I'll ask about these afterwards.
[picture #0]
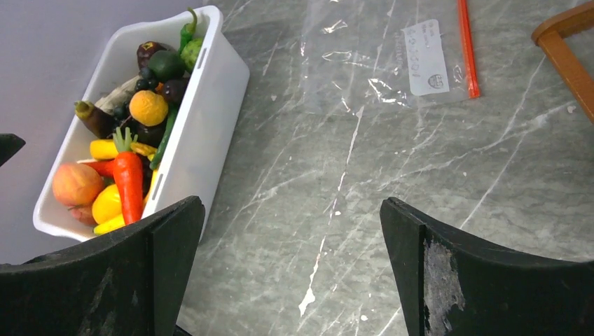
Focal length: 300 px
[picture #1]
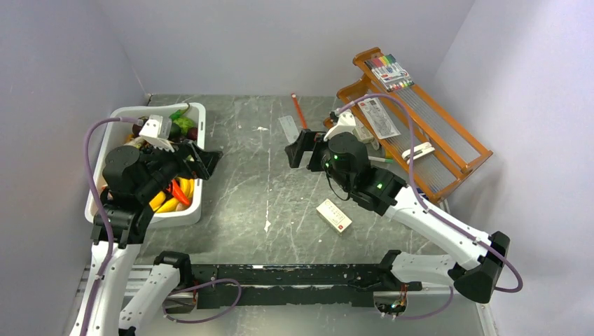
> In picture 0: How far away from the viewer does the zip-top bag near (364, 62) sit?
51.3cm.
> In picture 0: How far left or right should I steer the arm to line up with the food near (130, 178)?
Left 26.1cm.
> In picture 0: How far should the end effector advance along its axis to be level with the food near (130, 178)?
20.3cm.
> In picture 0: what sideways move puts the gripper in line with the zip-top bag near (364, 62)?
Right 10.9cm.
